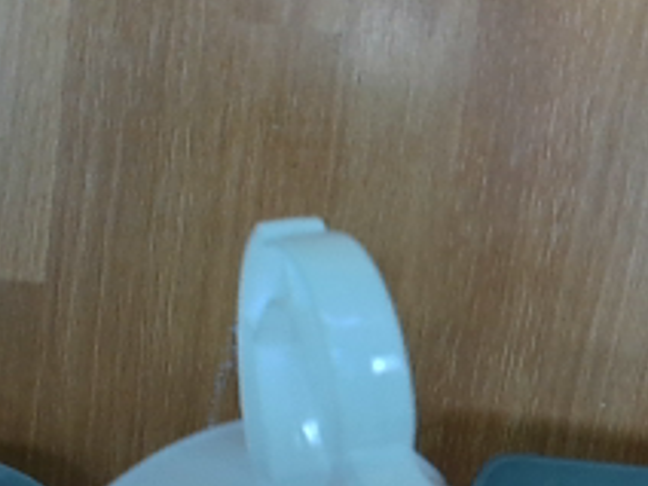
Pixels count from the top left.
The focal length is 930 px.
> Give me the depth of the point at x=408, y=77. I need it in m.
0.194 m
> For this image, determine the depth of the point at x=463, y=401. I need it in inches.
8.1 in
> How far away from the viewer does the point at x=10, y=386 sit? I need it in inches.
7.8 in
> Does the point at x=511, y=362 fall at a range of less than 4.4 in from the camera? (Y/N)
N
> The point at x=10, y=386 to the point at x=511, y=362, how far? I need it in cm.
10.7 cm
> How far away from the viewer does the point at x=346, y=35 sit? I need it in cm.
19.2 cm
